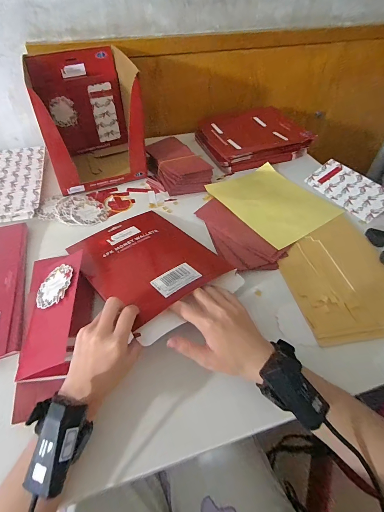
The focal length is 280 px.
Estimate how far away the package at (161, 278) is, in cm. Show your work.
Opposite edges: (67, 248), (243, 282)
Physical span ≈ 29.8 cm
Span in the image = √((243 − 67)² + (282 − 248)²) = 179 px
Depth = focal length × physical span / span in the image = 280 × 29.8 / 179 = 46.6 cm
